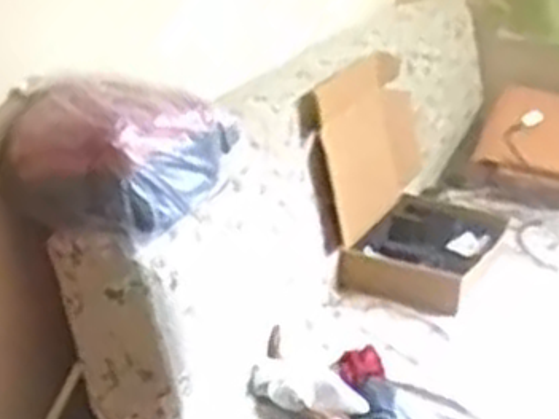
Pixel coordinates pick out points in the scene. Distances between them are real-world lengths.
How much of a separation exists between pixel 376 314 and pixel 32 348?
83.6cm

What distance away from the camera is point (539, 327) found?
8.611ft

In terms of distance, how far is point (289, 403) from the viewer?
1970mm

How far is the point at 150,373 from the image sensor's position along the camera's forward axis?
164.7cm

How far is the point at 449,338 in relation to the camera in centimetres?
232.2

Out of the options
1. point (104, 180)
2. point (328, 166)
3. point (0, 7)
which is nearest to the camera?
point (104, 180)

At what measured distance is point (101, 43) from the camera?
78.92 inches

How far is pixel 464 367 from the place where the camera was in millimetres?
2296

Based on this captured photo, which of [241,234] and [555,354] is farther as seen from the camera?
[555,354]

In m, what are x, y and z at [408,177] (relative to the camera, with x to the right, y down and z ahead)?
(0.331, -0.082, 2.880)

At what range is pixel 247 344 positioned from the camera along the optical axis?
200.9 centimetres

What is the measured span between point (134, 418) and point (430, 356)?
2.582 ft

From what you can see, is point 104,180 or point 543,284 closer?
point 104,180

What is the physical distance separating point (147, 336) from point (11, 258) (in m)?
0.26

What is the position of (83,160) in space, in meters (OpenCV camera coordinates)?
(-0.274, -0.069, 1.547)

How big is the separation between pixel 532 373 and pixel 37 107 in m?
1.34

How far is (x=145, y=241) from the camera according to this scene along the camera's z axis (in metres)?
1.56

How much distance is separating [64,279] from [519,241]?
1481 mm

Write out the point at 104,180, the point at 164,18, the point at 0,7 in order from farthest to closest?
the point at 164,18 > the point at 0,7 > the point at 104,180

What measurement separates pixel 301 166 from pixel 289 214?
0.548 ft

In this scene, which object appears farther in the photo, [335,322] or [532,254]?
[532,254]

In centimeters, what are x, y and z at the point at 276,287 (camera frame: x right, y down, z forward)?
(-0.6, 14.9, 212.8)

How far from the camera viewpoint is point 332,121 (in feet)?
8.23
